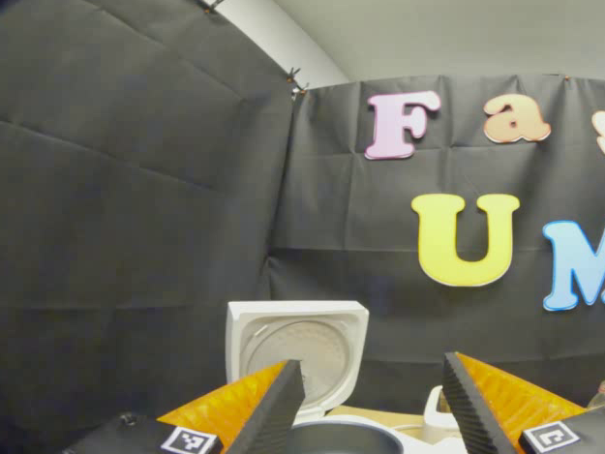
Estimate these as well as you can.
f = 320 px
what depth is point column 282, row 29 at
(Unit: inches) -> Estimated at 85.7 inches.
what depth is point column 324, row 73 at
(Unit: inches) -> Estimated at 109.3 inches.
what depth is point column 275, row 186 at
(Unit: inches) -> Estimated at 50.5 inches.
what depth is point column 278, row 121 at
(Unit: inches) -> Estimated at 51.6 inches.
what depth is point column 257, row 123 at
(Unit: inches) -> Estimated at 46.7 inches.
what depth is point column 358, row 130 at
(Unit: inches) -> Estimated at 46.8 inches.
